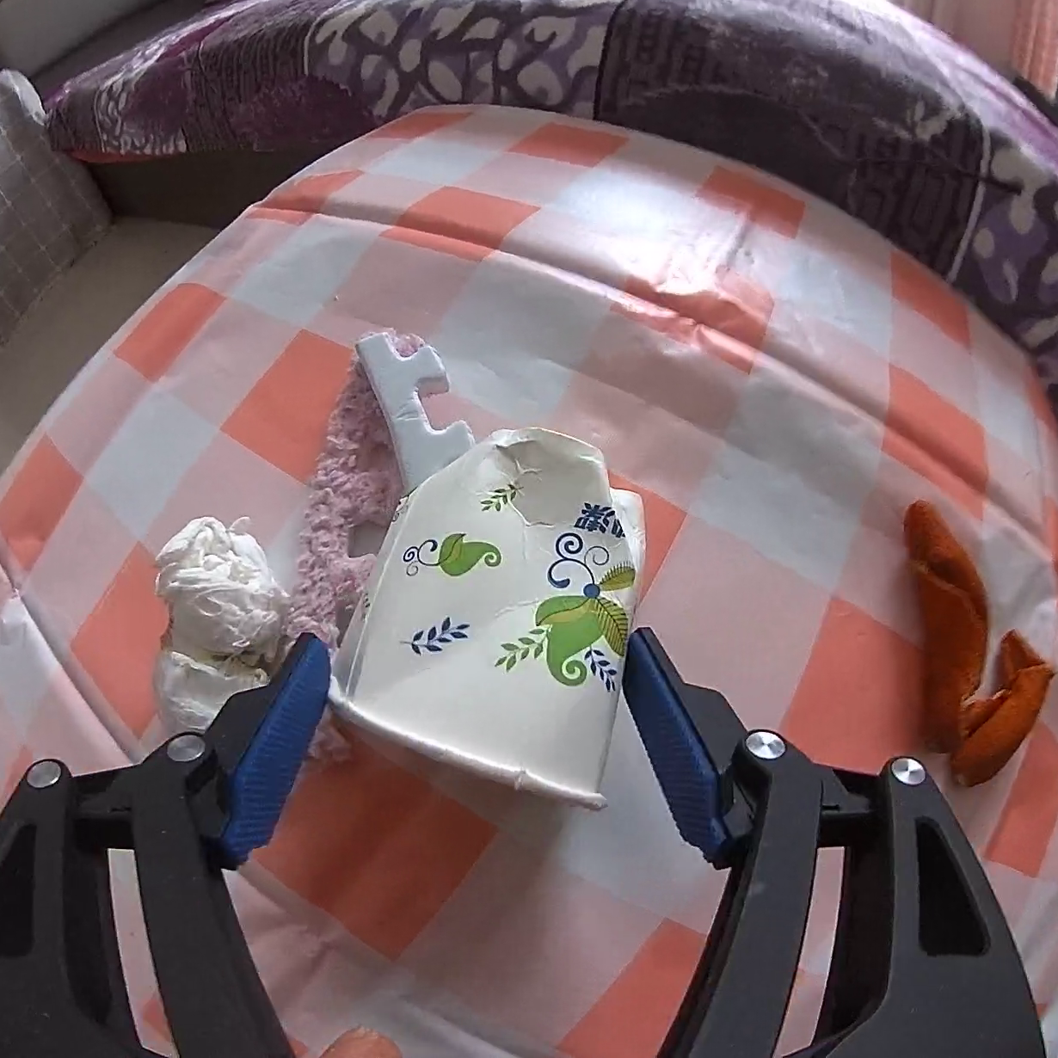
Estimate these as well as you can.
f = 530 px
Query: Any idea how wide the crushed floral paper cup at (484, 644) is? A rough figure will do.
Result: approx. 0.06m
